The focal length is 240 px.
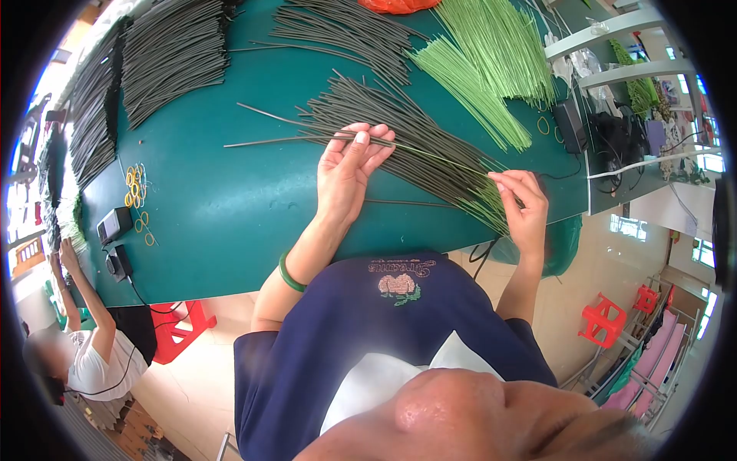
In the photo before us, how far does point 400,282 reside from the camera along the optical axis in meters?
0.278

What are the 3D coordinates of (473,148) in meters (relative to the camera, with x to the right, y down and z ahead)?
(0.180, -0.143, 0.366)

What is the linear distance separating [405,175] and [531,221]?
21.5 cm

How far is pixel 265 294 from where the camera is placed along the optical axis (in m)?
0.338

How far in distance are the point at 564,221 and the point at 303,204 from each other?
0.827 m

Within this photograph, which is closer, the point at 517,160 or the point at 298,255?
the point at 298,255

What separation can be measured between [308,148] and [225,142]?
0.151m

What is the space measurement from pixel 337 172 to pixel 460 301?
221 mm

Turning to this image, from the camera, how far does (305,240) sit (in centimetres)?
32.0

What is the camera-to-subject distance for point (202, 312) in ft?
3.119

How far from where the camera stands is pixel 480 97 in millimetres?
363

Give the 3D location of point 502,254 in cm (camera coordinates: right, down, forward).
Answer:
(44.1, 8.0, 69.5)

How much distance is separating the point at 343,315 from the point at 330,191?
155mm

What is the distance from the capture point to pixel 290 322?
243 mm

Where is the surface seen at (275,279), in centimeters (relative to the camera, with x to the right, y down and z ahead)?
(-14.6, 7.7, 34.2)

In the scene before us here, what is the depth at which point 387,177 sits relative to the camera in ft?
1.282

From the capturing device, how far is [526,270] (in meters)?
0.311

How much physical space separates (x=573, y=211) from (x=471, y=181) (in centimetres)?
35.2

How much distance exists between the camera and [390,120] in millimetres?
343
